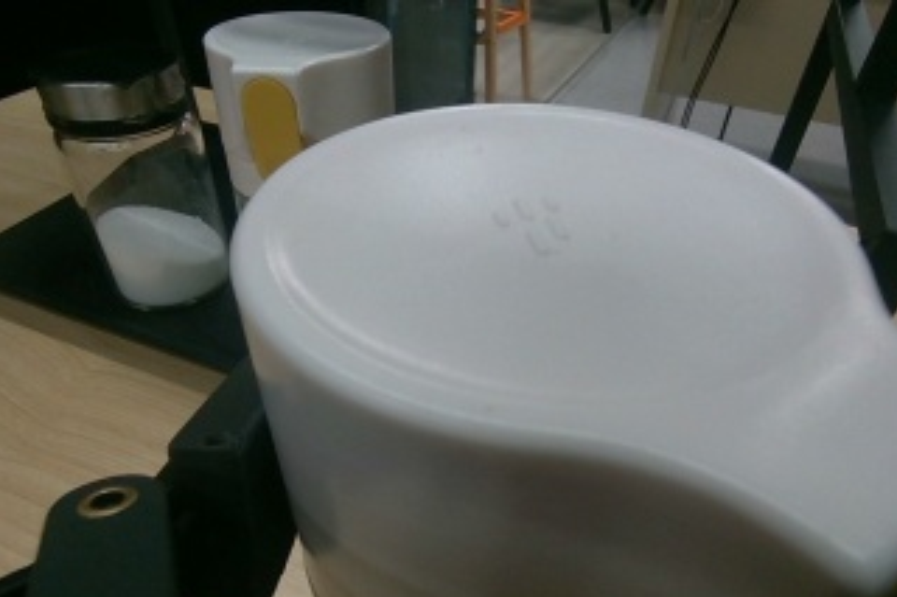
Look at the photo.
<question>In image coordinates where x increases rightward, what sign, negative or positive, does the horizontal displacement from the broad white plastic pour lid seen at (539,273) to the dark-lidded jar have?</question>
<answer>negative</answer>
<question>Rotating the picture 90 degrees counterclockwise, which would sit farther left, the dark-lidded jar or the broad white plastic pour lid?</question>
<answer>the dark-lidded jar</answer>
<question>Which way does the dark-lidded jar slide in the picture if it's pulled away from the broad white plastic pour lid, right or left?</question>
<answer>left</answer>
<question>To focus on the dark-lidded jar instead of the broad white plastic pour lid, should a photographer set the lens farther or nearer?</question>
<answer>farther</answer>
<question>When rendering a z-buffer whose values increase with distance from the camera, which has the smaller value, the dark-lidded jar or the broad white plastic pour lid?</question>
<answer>the broad white plastic pour lid</answer>
